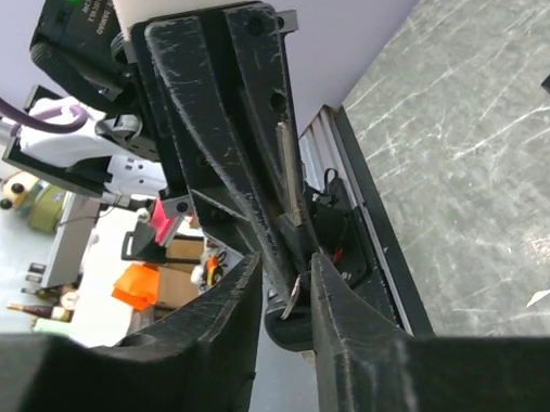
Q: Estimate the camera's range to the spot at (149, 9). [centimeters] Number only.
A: 18.1
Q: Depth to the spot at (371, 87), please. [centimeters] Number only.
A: 71.0
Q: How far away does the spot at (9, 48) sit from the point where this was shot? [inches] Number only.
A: 28.1
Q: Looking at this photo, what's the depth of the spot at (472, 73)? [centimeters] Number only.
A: 51.3
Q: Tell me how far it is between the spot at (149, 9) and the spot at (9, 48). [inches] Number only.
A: 26.5
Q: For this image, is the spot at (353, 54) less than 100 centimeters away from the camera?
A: yes
